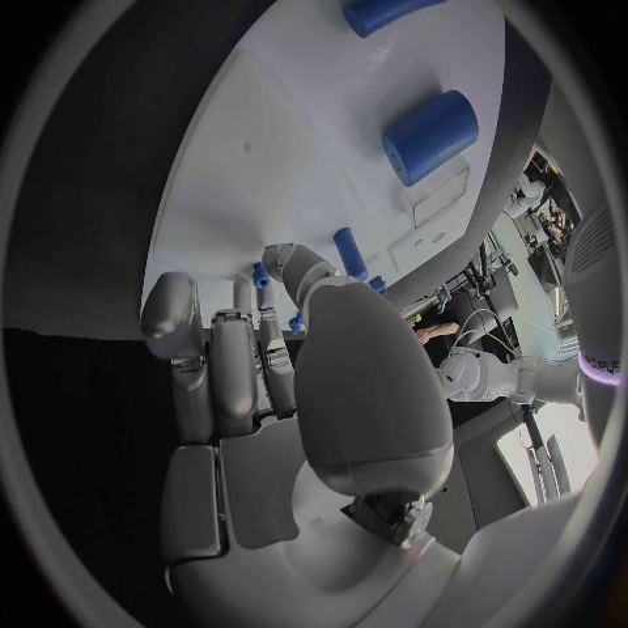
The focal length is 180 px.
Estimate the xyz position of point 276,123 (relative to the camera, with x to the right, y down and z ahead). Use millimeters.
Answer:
(-15, -71, 63)

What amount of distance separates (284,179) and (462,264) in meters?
0.745

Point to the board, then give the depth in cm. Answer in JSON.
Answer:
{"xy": [302, 145], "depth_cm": 7.7}

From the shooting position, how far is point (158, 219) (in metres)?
0.073

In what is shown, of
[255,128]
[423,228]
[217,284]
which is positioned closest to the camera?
[255,128]

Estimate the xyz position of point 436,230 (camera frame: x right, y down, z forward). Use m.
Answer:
(0.185, -0.097, 0.207)

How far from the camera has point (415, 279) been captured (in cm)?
42.1

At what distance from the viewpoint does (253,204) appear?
0.092m

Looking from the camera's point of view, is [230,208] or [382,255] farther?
[382,255]

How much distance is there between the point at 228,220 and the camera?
9.3 cm

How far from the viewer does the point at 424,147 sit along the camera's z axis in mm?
71

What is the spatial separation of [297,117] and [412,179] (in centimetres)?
7.2

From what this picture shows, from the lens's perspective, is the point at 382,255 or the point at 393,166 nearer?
the point at 393,166

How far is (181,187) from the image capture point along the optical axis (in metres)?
0.065

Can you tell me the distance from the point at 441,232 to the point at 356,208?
7.69 inches

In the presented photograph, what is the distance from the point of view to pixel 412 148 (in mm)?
73

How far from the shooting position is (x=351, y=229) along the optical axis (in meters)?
0.144

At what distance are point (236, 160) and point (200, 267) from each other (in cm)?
6.9
